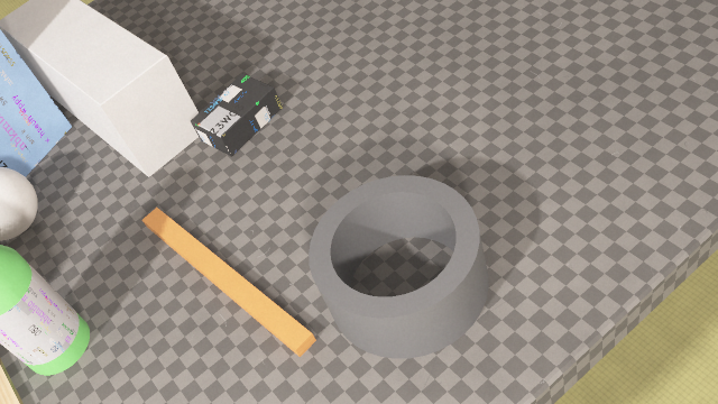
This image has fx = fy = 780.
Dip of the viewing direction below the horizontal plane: 49°
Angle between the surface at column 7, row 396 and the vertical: 89°
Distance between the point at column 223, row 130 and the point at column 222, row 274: 12.5 centimetres
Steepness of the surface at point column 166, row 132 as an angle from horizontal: 90°
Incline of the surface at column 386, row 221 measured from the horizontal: 90°
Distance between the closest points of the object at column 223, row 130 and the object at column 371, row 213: 14.3 centimetres
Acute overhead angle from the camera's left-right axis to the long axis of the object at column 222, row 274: 45°
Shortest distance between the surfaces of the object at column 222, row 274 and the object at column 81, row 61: 4.4 centimetres
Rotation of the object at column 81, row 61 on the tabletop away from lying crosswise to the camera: 46°
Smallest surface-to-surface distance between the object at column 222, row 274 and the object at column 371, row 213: 1.6 centimetres
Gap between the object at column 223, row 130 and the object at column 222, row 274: 6.9 centimetres
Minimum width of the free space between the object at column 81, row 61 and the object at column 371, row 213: 18.6 centimetres
